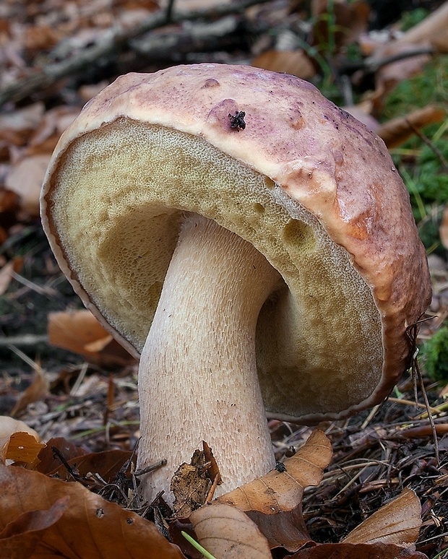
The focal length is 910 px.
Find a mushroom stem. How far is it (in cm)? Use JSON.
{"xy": [205, 361], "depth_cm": 31.4}
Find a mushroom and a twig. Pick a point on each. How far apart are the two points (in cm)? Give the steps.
Mushroom: at (236, 256), depth ≈ 31.7 cm
Twig: at (420, 380), depth ≈ 30.5 cm
Difference in the image plane ≈ 7.5 cm
Depth difference = 31.7 − 30.5 = 1.2 cm
Total distance = √(difference in the image plane² + depth difference²) = √(7.5² + 1.2²) = 7.6 cm
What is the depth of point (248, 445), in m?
0.31
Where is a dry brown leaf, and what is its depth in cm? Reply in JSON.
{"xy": [287, 481], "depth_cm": 29.0}
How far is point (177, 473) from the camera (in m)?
0.30
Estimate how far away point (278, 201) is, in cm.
27.0
